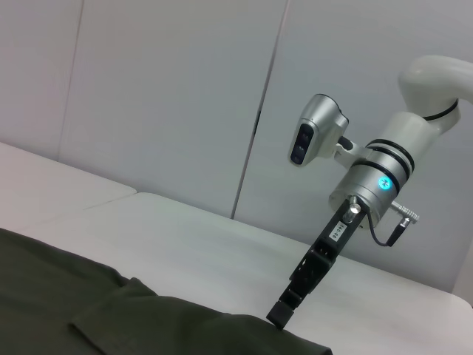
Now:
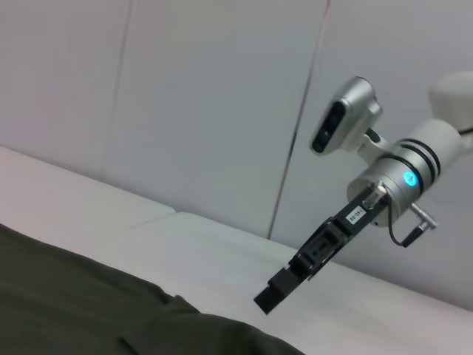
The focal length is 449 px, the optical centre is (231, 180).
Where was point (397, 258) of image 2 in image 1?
[359, 237]
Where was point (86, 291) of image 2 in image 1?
[35, 275]
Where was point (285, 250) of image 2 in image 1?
[249, 229]
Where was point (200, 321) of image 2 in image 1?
[157, 303]
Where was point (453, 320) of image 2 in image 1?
[411, 297]
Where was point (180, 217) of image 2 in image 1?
[141, 198]
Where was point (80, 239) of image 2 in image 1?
[31, 221]
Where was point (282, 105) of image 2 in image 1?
[246, 82]
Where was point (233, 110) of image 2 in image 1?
[195, 87]
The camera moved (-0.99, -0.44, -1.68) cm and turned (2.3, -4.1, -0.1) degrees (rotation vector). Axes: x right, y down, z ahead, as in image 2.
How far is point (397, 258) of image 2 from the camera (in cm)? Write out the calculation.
Match in image 1: (359, 237)
Lens distortion: small
With the camera's turn undone = (359, 237) rotated by (-2.3, 4.1, 0.1) degrees = (395, 257)
Parallax in x = 395 − 397 = -2 px, too small to triangulate
Estimated depth ≈ 77.1 cm
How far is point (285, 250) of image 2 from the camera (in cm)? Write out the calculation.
Match in image 1: (249, 229)
Lens distortion: small
With the camera's turn undone = (249, 229) rotated by (-2.3, 4.1, 0.1) degrees = (281, 248)
Parallax in x = 281 − 285 = -4 px, too small to triangulate
Estimated depth ≈ 79.6 cm
